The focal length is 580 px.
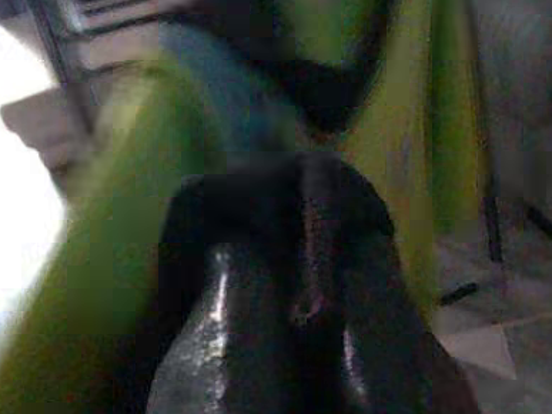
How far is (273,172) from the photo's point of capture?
7.9cm

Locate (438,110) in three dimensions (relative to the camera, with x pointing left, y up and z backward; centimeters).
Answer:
(-9.9, 5.8, -35.8)

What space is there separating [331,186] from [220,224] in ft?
0.052

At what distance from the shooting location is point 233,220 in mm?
76

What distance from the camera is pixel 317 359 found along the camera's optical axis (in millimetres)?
62

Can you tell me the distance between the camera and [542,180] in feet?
3.115

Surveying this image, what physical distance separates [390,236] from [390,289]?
0.063ft

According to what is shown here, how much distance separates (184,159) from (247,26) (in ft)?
0.116

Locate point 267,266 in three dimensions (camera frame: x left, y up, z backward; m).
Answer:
(0.001, -0.007, -0.071)

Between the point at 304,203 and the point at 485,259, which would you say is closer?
the point at 304,203

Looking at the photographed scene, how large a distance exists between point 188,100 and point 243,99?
1.4 centimetres

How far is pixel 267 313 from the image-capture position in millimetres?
64

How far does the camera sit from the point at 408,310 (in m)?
0.068

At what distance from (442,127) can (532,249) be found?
0.714 metres

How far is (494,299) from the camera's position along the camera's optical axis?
924 mm

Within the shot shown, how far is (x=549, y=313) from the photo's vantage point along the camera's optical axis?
0.896m

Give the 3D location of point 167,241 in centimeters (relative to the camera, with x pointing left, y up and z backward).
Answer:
(1.5, -0.5, -8.0)

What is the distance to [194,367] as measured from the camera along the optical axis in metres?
0.060

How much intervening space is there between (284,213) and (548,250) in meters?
1.017
